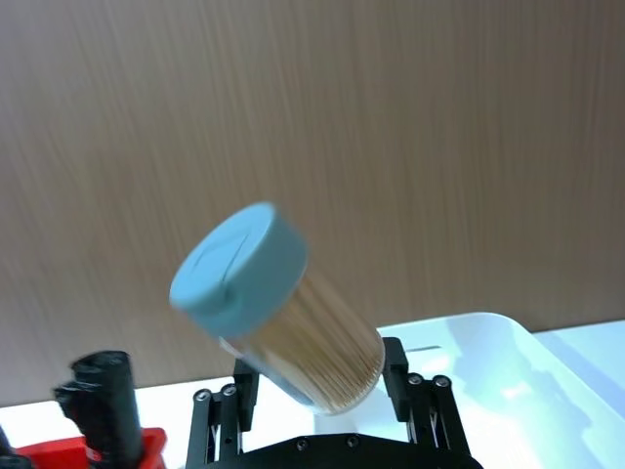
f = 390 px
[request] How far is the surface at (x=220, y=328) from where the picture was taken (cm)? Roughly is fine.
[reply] It's roughly 12 cm from the lens.
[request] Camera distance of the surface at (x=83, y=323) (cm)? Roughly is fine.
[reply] I'd say 52 cm.
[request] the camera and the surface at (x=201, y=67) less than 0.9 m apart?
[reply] Yep
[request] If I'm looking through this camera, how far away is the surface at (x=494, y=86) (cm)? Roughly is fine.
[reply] The depth is 42 cm.
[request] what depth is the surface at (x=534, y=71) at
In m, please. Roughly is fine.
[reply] Close to 0.41 m.
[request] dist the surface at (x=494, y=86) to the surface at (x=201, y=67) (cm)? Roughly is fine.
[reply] About 32 cm, straight-line.
